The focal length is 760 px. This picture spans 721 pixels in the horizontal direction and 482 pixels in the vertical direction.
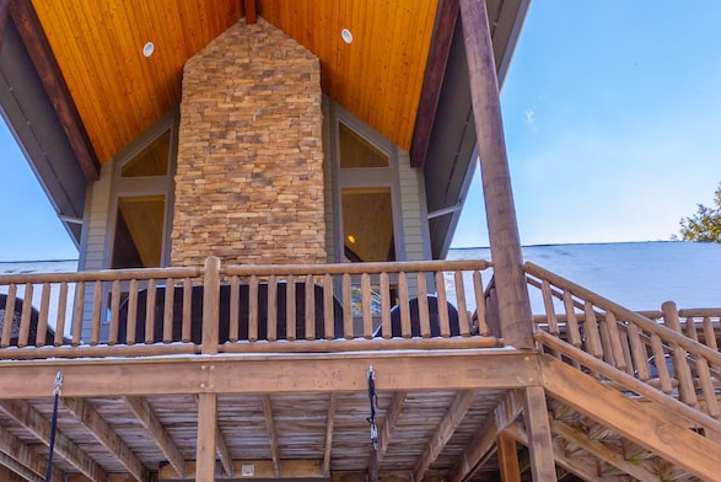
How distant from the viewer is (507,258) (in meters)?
5.94

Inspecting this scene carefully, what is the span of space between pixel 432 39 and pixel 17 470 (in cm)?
685

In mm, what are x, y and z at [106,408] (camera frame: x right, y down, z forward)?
(-2324, 1537, 6781)

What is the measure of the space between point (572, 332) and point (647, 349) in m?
3.21

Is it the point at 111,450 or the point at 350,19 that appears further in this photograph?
the point at 350,19

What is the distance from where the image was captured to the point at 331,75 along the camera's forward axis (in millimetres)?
10761

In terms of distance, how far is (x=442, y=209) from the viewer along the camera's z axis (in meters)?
11.2

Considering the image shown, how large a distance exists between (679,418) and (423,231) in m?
4.82

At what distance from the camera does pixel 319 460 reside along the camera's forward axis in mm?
9088

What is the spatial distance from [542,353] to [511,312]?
358 mm

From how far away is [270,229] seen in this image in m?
9.43

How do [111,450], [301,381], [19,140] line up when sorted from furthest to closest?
[19,140] → [111,450] → [301,381]

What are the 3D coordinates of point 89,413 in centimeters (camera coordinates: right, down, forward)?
(-246, 157, 671)

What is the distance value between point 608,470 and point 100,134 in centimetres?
736

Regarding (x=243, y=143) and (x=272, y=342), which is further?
(x=243, y=143)

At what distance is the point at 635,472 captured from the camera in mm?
6310

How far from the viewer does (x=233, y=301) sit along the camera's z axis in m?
6.07

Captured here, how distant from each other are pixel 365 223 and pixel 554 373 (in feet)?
17.4

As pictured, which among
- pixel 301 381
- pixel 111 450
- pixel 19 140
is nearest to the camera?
pixel 301 381

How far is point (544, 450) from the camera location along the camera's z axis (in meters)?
5.55

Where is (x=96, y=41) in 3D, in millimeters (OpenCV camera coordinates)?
(-3315, -2513, 9143)

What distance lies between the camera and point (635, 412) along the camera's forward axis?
18.5ft

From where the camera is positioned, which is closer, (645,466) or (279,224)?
(645,466)
